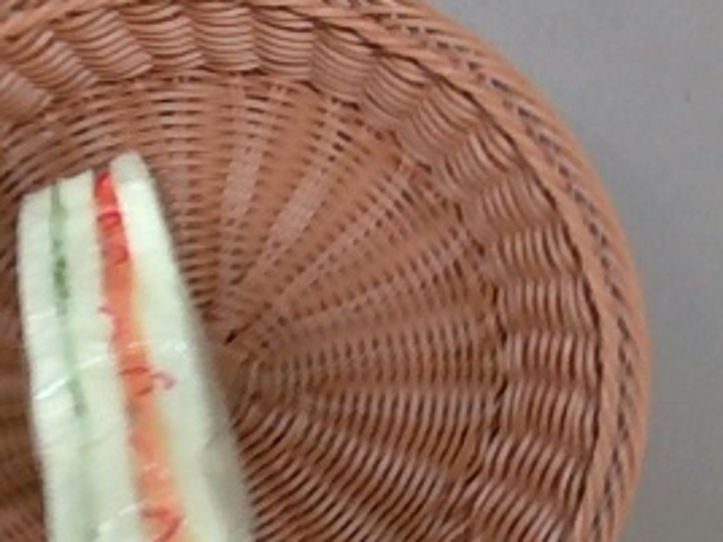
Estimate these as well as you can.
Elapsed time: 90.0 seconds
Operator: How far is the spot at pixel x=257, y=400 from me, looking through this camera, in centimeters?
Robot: Approximately 38.5 centimeters.
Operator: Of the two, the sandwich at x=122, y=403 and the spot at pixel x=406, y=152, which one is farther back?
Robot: The spot at pixel x=406, y=152, it's more distant.
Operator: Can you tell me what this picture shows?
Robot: A wrapped sandwich-like item with white, green and orange-red layers lies in a round brown wicker basket on a grey surface.
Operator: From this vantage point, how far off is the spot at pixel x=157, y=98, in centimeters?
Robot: That's 35.9 centimeters.
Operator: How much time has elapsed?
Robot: 90.0 seconds
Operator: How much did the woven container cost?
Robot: I can't tell its price from a photo.
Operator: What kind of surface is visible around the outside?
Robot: A plain grey surface.
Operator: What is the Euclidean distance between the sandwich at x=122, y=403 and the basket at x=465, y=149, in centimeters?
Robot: Around 14.2 centimeters, point to point.
